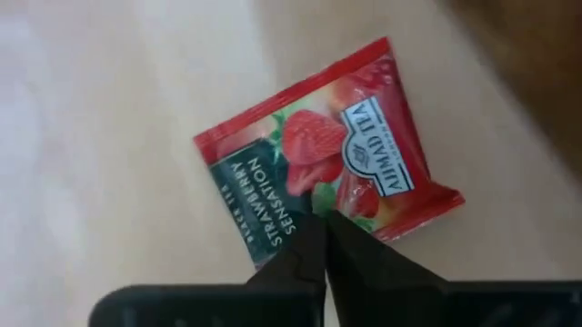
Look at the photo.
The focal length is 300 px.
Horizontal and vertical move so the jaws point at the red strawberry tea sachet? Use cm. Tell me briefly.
Just 0.1 centimetres to the left and 2.5 centimetres up.
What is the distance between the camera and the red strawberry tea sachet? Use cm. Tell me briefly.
I'd estimate 10.1 centimetres.
